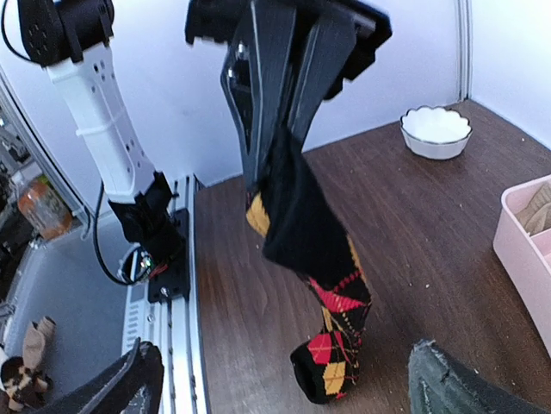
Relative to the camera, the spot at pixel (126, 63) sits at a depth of 17.8in.
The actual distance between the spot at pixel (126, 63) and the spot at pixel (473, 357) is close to 27.1in.
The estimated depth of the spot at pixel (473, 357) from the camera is 9.2in.
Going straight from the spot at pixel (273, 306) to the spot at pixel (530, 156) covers 21.0in.
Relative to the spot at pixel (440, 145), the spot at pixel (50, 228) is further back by 5.6in.
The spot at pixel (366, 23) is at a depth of 4.9in.
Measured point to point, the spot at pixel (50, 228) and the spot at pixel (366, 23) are 30.9in apart.
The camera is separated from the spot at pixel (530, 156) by 16.0in.
